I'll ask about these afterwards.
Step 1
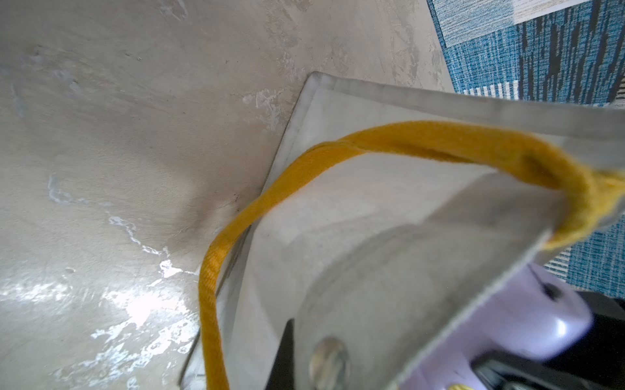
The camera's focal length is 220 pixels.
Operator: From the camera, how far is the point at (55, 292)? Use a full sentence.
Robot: The distance between the lens and the point at (55, 292) is 138 mm.
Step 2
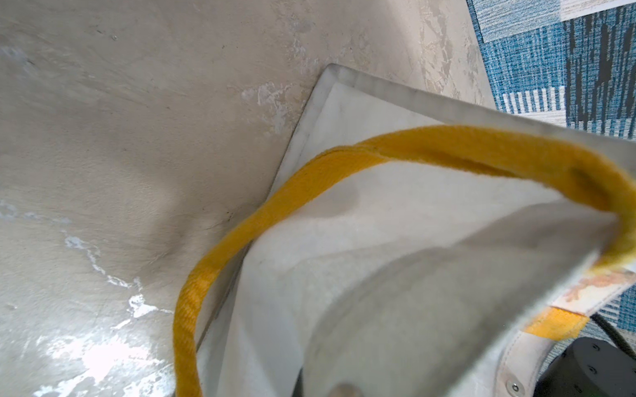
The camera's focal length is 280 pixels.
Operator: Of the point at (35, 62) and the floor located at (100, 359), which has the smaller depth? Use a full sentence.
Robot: Of the point at (35, 62) and the floor located at (100, 359), the camera is closer to the point at (35, 62).
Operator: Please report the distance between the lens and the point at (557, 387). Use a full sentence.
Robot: Along the camera's viewing axis, the point at (557, 387) is 249 mm out.
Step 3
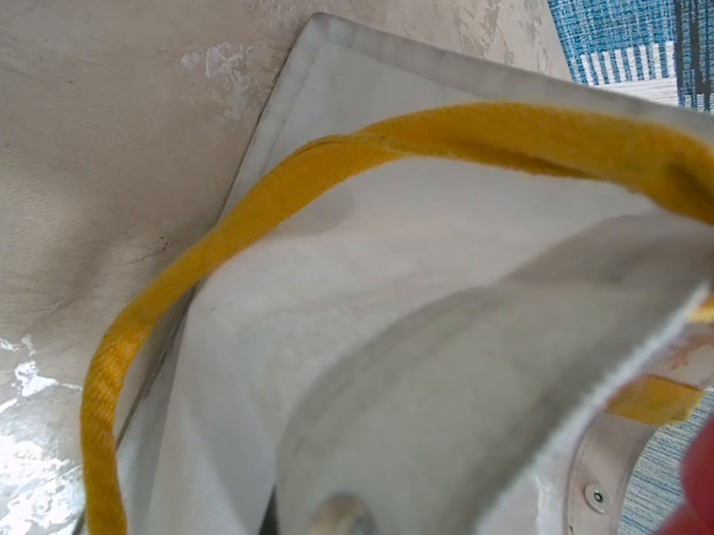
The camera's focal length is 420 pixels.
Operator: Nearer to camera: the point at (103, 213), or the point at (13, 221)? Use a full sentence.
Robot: The nearer to the camera, of the point at (103, 213) and the point at (13, 221), is the point at (13, 221).
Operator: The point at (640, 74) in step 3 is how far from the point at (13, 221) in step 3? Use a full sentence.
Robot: From the point at (13, 221) in step 3 to the point at (640, 74) in step 3 it is 762 mm.
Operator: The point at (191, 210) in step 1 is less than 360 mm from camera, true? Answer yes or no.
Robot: Yes
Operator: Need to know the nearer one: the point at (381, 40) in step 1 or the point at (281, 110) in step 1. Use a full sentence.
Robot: The point at (381, 40) in step 1 and the point at (281, 110) in step 1 differ in depth, and the closer of them is the point at (281, 110) in step 1.
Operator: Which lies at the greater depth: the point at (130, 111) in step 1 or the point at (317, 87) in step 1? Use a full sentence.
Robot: Depth comparison of the point at (130, 111) in step 1 and the point at (317, 87) in step 1: the farther is the point at (317, 87) in step 1.
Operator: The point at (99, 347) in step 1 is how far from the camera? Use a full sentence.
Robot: The estimated depth of the point at (99, 347) in step 1 from the camera is 157 mm.
